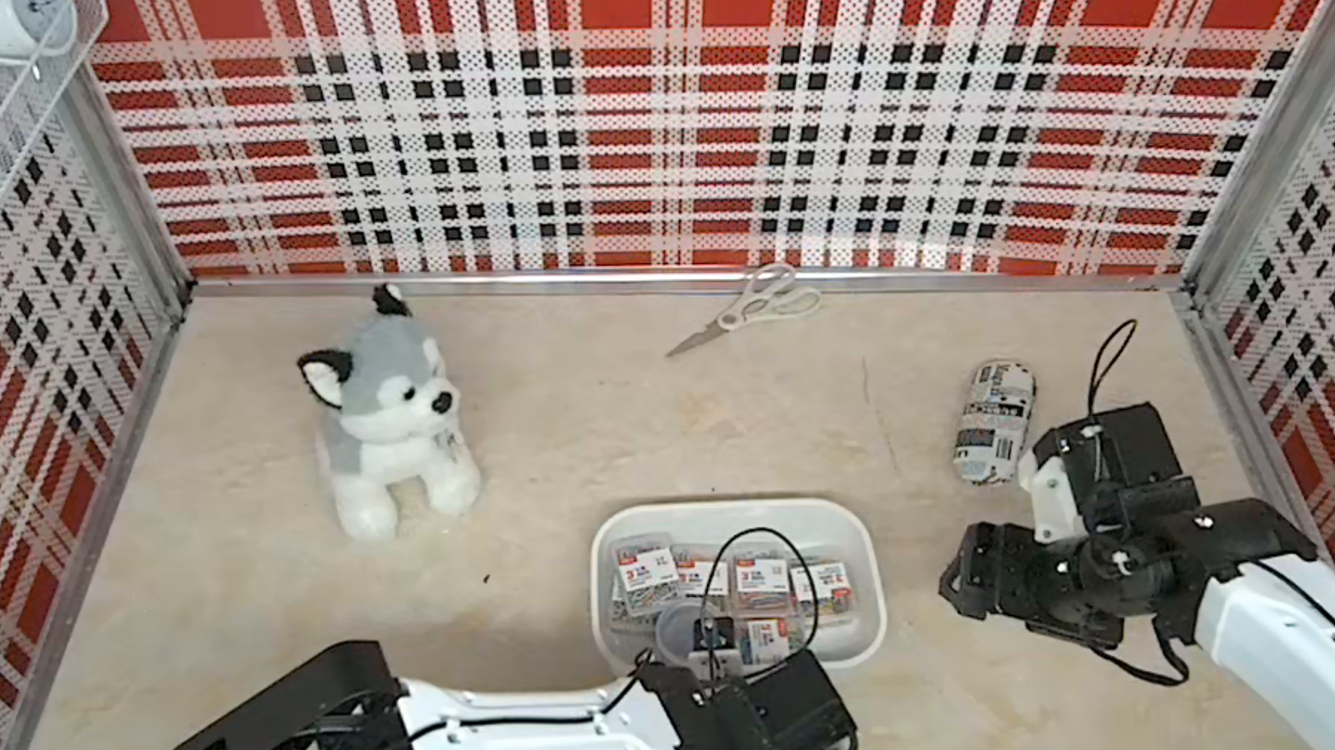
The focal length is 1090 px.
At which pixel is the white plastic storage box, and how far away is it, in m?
(795, 578), 0.969 m
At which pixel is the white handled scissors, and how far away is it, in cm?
(771, 290), 122.6 cm
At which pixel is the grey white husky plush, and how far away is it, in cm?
(388, 429), 91.7 cm
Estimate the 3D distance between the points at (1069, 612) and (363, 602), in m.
0.606
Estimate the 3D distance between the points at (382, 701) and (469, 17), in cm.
73.2
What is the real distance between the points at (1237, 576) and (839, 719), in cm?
24.6
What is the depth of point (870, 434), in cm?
110.6
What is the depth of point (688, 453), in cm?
109.1
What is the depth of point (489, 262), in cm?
129.0
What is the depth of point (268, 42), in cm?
104.5
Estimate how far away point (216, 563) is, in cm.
101.9
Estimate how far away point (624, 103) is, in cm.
112.0
